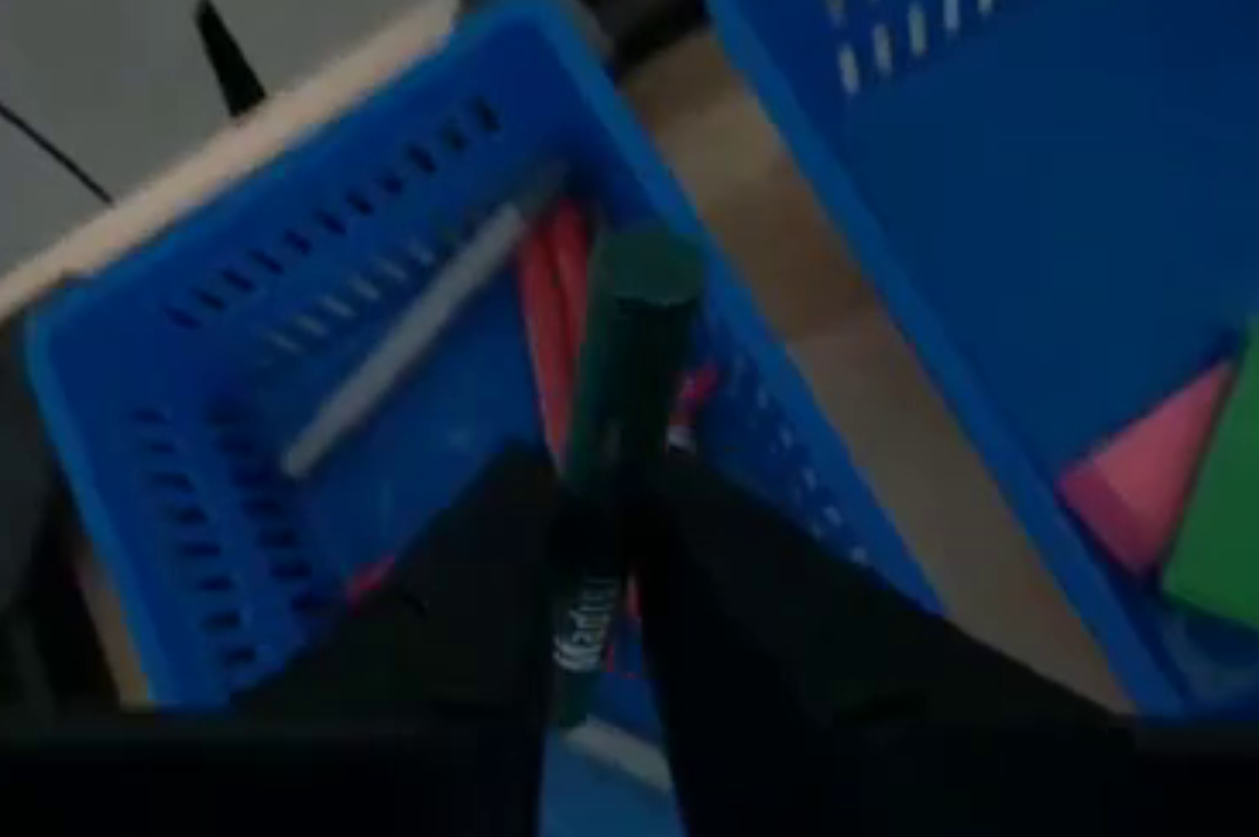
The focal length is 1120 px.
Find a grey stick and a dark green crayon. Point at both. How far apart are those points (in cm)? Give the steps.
Grey stick: at (420, 320), depth ≈ 22.5 cm
Dark green crayon: at (615, 427), depth ≈ 9.0 cm
Difference across the image ≈ 2.8 cm
Depth difference = 22.5 - 9.0 = 13.5 cm
Straight-line distance = √(difference across the image² + depth difference²) = √(2.8² + 13.5²) = 13.8 cm
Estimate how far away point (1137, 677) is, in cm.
13.8
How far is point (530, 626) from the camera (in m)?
0.07
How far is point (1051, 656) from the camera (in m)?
0.19
